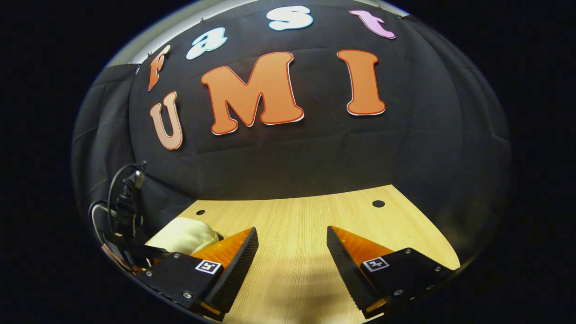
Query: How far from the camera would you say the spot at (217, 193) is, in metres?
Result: 0.693 metres
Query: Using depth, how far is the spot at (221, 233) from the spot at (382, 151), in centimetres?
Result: 73.6 centimetres
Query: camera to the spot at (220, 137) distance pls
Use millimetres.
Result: 558 millimetres
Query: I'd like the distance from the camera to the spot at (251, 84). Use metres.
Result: 0.458 metres
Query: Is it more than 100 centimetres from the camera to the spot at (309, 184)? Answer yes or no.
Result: No
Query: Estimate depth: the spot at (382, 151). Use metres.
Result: 0.519 metres
